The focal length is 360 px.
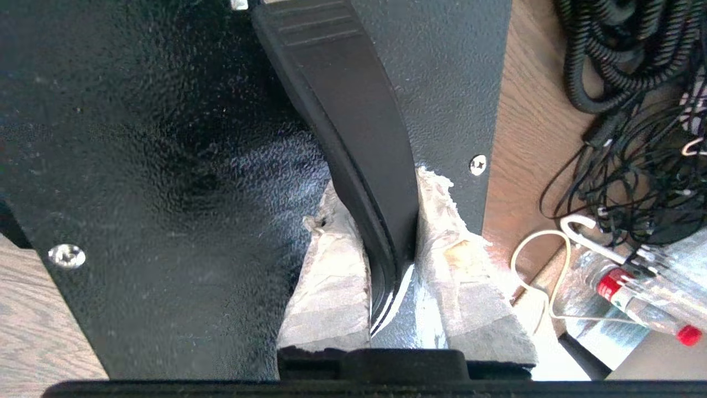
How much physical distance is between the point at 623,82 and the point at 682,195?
0.332 metres

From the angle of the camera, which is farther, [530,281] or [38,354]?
[530,281]

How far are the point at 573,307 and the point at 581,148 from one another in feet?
1.375

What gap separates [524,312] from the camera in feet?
2.438

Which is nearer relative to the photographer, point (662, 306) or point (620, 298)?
point (662, 306)

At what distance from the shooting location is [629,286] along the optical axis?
58.0 centimetres

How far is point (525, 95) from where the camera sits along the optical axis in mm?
501

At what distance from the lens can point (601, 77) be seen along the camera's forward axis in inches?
20.18

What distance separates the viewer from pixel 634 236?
2.280ft

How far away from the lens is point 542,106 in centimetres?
52.1

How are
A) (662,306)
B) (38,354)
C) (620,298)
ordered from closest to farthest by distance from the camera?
(38,354) → (662,306) → (620,298)

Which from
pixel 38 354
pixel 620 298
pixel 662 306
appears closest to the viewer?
pixel 38 354

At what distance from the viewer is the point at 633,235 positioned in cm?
69.5

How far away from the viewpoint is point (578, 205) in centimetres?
65.4

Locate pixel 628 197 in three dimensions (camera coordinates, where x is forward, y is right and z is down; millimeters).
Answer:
(682, 527, -14)

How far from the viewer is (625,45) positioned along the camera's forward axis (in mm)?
475

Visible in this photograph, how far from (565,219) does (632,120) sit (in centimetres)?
19.2

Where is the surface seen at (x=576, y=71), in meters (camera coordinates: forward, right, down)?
(0.470, 0.295, -0.177)

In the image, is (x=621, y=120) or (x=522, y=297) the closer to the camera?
(x=621, y=120)

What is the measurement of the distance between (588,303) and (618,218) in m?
0.256

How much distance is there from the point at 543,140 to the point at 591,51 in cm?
14.0

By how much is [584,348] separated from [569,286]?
6.93 inches

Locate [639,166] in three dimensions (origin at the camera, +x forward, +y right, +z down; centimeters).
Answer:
(64.2, 51.8, -7.0)
